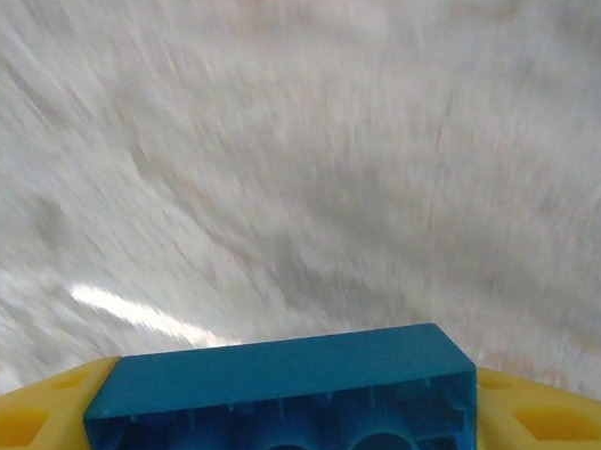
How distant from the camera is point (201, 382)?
0.07m

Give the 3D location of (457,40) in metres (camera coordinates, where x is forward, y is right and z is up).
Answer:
(0.148, 0.052, 0.061)

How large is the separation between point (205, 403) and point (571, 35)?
156mm

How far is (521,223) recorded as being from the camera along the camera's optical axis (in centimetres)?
15.0

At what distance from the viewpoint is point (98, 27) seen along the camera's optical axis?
0.518ft

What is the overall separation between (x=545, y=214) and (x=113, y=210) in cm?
15.1

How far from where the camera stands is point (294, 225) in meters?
0.16

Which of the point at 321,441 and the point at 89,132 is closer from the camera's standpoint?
the point at 321,441

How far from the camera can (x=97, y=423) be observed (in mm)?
66

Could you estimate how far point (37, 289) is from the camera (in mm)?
166

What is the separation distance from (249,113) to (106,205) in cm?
6.3

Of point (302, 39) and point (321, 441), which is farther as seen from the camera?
point (302, 39)

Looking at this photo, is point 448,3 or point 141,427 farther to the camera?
point 448,3

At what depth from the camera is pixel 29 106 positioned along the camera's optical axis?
0.16 m

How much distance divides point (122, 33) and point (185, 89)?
0.104ft

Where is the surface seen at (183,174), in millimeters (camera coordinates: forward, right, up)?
(159, -42, 18)

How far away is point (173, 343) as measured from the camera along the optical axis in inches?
6.43

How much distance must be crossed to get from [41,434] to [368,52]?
0.14 metres

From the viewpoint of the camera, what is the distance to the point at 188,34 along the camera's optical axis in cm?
15.5

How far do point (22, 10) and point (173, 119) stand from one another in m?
0.07

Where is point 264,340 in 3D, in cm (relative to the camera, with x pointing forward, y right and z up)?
(16.0, -1.3, -4.1)
